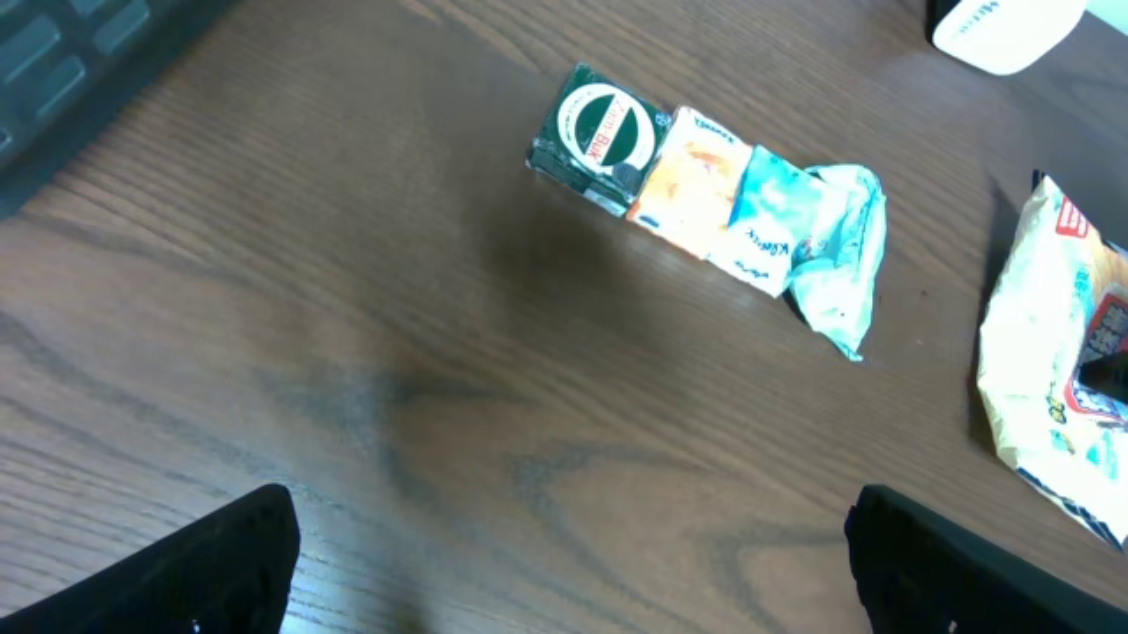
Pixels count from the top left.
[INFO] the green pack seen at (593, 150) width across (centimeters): 6.1
